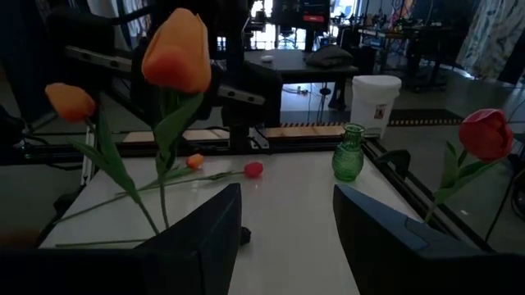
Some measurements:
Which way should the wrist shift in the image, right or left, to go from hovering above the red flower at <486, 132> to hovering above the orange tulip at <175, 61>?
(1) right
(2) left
2
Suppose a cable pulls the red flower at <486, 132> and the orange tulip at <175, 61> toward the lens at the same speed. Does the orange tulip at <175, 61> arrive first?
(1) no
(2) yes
2
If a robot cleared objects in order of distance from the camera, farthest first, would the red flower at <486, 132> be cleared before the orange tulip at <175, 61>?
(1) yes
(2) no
1
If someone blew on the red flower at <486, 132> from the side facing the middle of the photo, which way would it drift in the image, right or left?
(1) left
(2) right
2
